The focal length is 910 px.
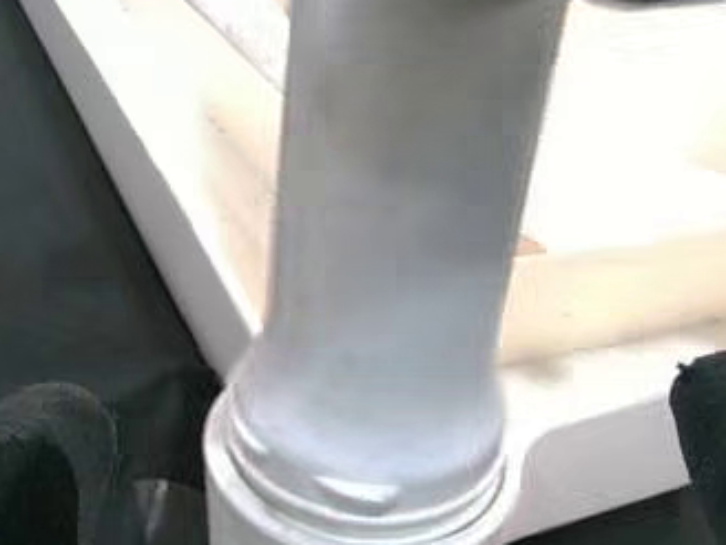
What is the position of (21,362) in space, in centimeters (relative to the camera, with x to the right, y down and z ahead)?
(-8.1, 2.1, 20.8)

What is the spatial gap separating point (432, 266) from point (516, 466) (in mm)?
49

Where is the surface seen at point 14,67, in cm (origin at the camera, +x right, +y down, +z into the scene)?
(-14.3, -8.3, 36.3)

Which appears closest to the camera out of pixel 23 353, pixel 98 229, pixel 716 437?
pixel 716 437

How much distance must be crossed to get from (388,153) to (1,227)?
0.619 ft

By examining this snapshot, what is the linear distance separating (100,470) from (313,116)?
4.8cm

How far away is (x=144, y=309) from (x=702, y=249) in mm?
139

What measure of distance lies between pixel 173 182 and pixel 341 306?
11.9cm

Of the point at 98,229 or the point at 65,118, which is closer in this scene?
the point at 98,229

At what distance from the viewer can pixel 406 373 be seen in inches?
4.80

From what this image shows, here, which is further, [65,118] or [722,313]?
[65,118]

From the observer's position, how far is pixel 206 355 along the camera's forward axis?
8.36 inches

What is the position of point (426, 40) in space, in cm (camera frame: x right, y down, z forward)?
(0.7, -2.5, 9.7)

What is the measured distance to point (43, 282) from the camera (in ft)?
0.779

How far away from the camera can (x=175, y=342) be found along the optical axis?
0.223 m

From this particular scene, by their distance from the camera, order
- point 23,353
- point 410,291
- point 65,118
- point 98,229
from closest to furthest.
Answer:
point 410,291 → point 23,353 → point 98,229 → point 65,118

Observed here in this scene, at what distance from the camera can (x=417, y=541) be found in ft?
0.422

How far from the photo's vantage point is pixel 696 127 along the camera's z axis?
1.164 feet

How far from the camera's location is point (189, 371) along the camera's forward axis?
212mm

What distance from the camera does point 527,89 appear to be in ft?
0.339

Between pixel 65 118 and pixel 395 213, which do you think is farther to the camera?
pixel 65 118

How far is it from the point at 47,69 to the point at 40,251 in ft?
0.464

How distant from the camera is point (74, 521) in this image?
87 mm
